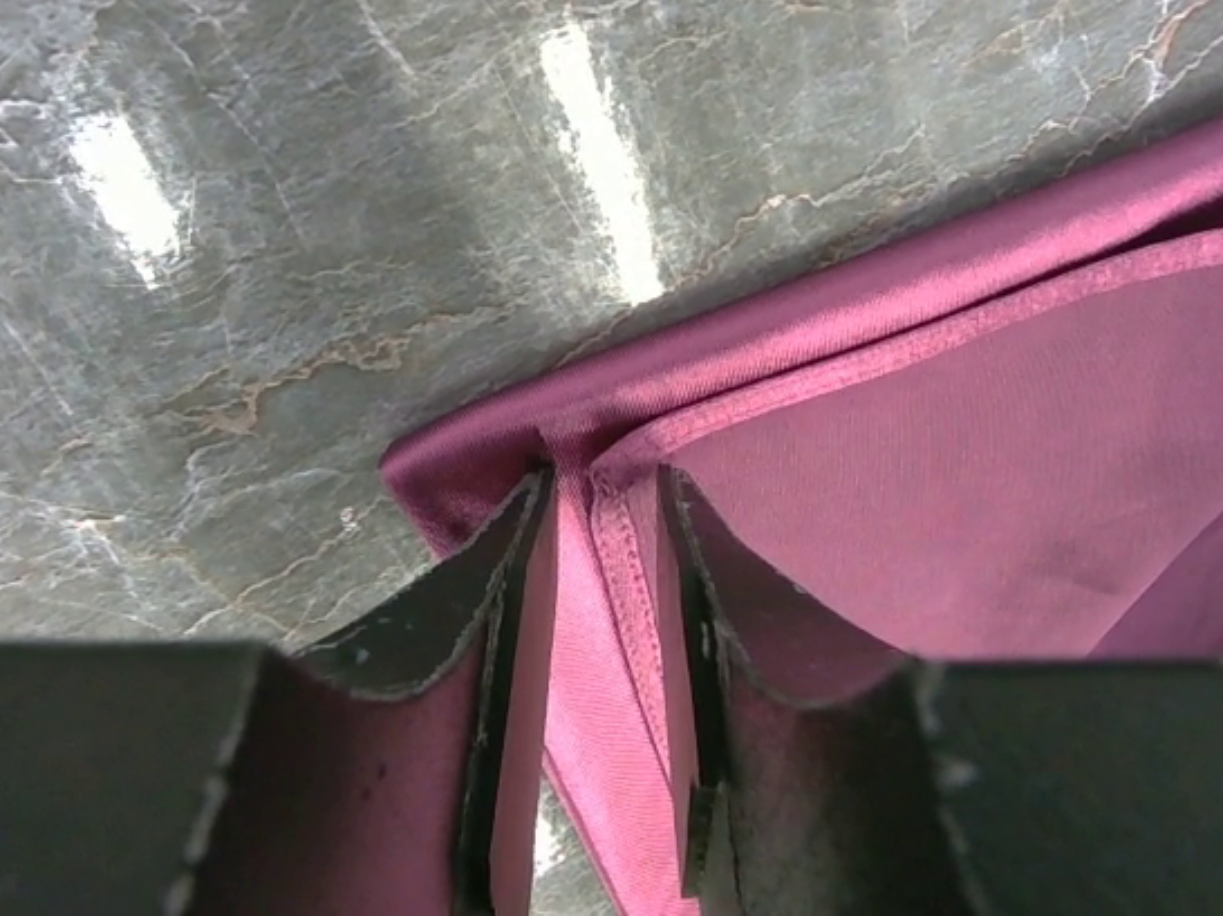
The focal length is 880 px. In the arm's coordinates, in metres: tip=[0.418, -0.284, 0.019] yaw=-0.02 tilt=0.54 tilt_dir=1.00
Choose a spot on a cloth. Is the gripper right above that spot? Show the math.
Cloth: pixel (1018, 433)
Spot straight below the gripper: (602, 487)
Gap right in the picture ≈ 0.086 m
Gap up in the picture ≈ -0.003 m
Picture right, in the arm's axes = (cos(yaw), sin(yaw)) = (cos(-0.02), sin(-0.02)) = (1.000, -0.020)
Picture up, in the arm's axes = (-sin(yaw), cos(yaw)) = (0.020, 1.000)
Move = gap right · picture right + gap up · picture up = 0.086 · (1.000, -0.020) + (-0.003) · (0.020, 1.000) = (0.086, -0.005) m
Goal = tip + move = (0.418, -0.284) + (0.086, -0.005) = (0.504, -0.289) m
Distance to move = √(0.086² + (-0.005)²) = 0.086 m
Lined up (within 0.02 m)? 0.086 ≥ 0.02, so no
